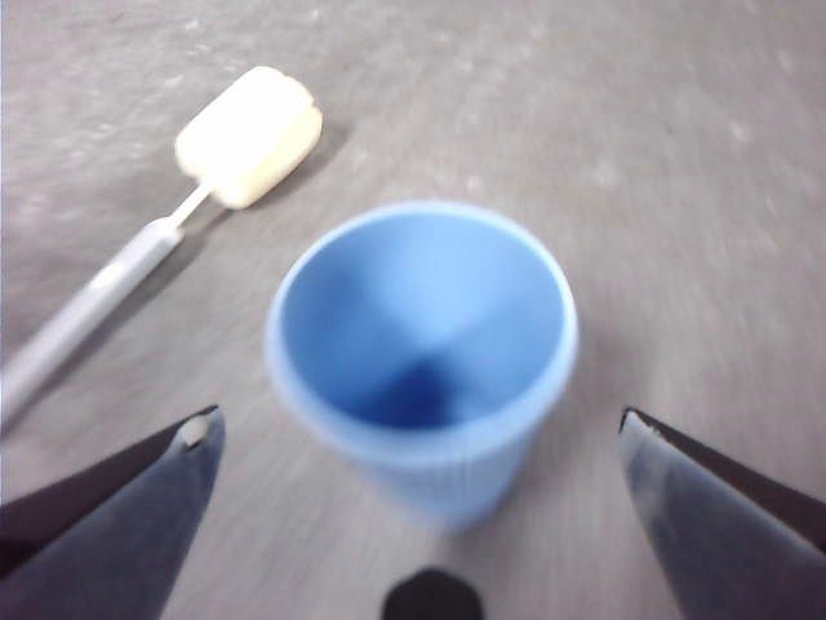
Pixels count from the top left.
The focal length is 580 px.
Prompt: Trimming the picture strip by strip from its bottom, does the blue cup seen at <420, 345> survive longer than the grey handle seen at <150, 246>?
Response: no

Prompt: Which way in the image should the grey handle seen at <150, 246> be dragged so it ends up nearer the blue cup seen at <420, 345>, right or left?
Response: right

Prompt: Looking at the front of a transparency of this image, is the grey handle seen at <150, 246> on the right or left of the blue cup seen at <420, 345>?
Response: left

